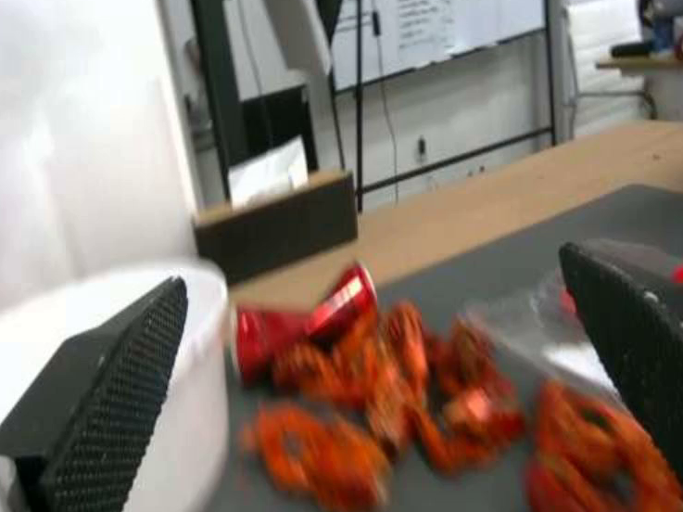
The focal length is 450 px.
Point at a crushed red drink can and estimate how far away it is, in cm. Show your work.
Location: (266, 331)
Endpoints: (232, 352), (370, 279)
Size in the image = √((370 - 232)² + (352 - 279)²) = 156 px
True size ≈ 13.2 cm
Depth = focal length × true size / size in the image = 450 × 13.2 / 156 = 38.1 cm
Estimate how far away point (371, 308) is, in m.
0.411
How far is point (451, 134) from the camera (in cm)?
302.0
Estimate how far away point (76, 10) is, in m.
0.599
